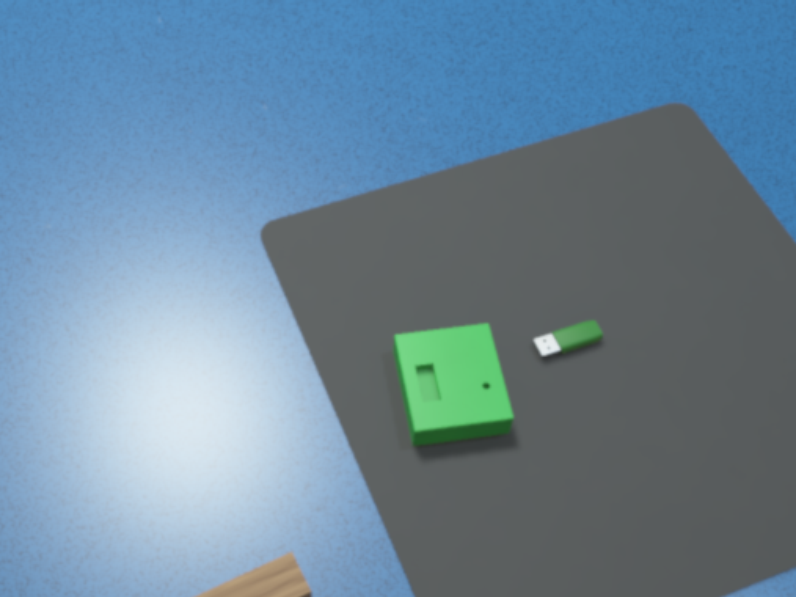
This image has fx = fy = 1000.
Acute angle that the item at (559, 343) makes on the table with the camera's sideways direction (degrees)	22°
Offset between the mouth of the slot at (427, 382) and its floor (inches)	0.2 inches
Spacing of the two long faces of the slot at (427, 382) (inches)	0.4 inches
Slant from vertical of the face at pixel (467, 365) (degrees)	90°
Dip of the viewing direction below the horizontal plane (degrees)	55°
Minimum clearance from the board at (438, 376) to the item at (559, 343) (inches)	1.1 inches
